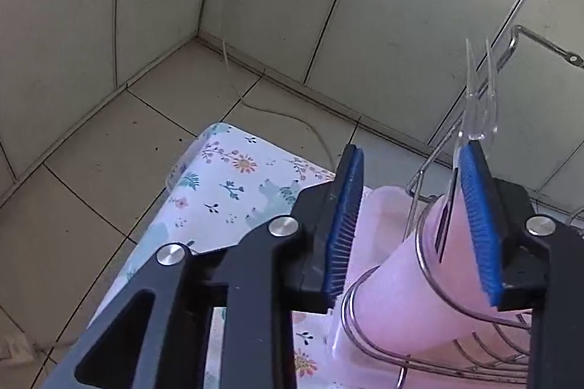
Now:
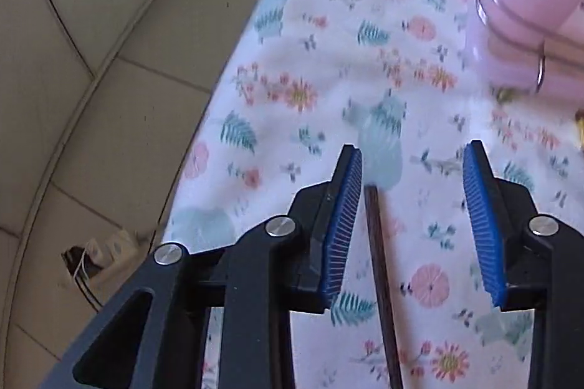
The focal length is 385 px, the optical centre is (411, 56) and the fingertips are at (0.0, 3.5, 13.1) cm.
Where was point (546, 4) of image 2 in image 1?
[395, 343]
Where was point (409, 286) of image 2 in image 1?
out of view
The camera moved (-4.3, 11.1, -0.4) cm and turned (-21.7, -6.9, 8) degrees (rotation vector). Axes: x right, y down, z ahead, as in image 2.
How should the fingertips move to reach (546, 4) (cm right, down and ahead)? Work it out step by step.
In image 1: (395, 343)
Lens distortion: too large to triangulate
Estimated depth ≈ 21.3 cm
Right of the camera ≈ 7.8 cm
Down from the camera ≈ -3.0 cm
From the fingertips = (right, down, depth) - fingertips = (7.8, -3.0, 21.3) - (0.0, 3.5, 13.1) = (7.8, -6.5, 8.2) cm
If I closed now, would that point be between the fingertips? no
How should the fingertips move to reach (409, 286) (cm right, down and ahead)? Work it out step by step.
In image 1: out of view, so can't triangulate
Estimated depth ≈ 17.1 cm
Right of the camera ≈ -0.1 cm
Down from the camera ≈ 11.7 cm
From the fingertips = (right, down, depth) - fingertips = (-0.1, 11.7, 17.1) - (0.0, 3.5, 13.1) = (-0.1, 8.2, 4.0) cm
If I closed now, would that point be between the fingertips? no
